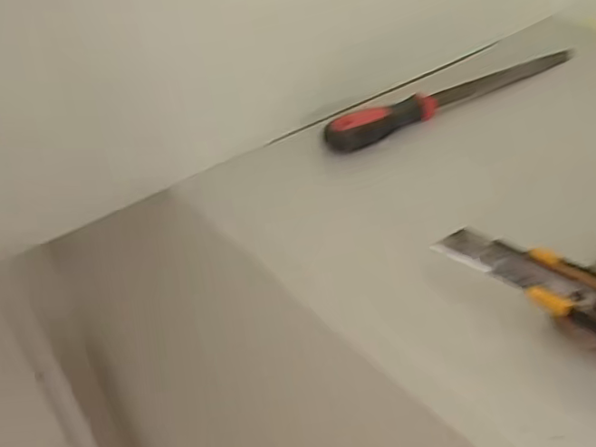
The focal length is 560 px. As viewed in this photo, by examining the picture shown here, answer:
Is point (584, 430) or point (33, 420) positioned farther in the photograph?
point (33, 420)

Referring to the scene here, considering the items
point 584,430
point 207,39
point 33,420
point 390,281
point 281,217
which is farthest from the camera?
point 33,420

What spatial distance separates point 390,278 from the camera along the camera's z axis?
326mm

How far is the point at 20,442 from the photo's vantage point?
128.0 cm

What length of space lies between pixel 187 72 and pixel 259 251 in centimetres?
30.8

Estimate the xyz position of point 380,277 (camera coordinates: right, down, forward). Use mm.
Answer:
(48, 31, 325)

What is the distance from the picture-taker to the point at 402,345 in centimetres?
28.8

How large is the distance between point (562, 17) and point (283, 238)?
1.573 feet

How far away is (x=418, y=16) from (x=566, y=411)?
42.9cm

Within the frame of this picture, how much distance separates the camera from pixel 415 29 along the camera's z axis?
0.577 metres

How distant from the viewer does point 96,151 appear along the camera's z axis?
55.8cm

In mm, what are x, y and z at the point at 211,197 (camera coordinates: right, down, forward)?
(-59, -18, 381)

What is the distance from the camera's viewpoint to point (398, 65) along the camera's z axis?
0.591m

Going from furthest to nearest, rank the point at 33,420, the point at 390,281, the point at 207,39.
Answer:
the point at 33,420 → the point at 207,39 → the point at 390,281

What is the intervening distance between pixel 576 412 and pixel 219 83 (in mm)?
457

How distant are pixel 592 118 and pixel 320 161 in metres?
0.229

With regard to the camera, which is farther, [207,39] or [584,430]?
[207,39]

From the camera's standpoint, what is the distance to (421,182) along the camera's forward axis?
0.407 metres

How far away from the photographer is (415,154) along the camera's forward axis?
1.423 feet

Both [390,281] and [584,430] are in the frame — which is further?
[390,281]

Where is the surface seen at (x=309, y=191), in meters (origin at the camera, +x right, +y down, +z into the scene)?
(0.008, -0.023, 0.398)

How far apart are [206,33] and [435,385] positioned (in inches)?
17.65

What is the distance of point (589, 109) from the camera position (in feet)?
1.514
